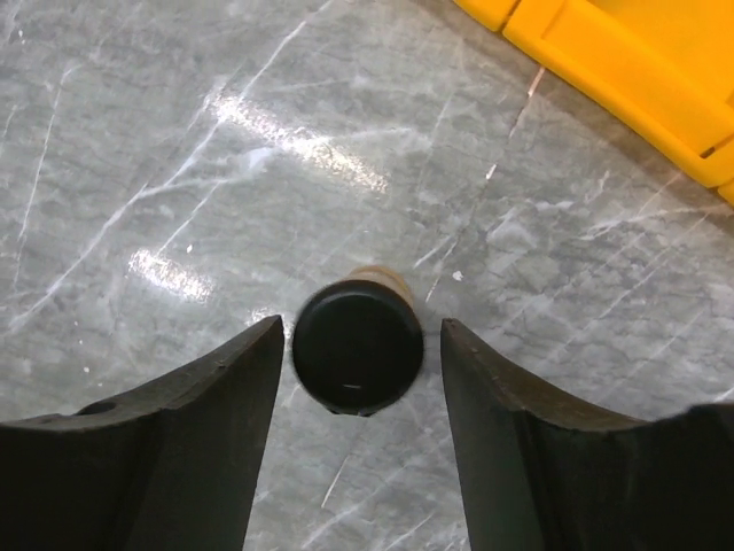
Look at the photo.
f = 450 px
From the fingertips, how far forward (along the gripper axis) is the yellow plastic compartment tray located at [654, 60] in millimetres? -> around 102 millimeters
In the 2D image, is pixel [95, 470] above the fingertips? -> no
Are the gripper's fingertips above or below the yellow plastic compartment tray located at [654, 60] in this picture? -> below
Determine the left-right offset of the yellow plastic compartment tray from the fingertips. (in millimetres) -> right by 118 millimeters
